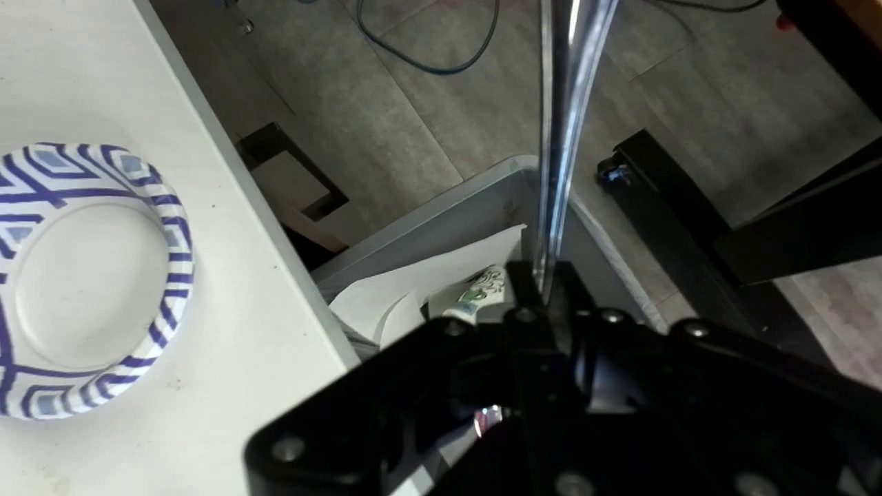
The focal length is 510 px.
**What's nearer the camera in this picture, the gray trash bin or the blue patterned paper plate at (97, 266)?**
The blue patterned paper plate.

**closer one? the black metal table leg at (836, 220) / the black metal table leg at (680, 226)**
The black metal table leg at (836, 220).

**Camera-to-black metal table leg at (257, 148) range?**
0.43 metres.

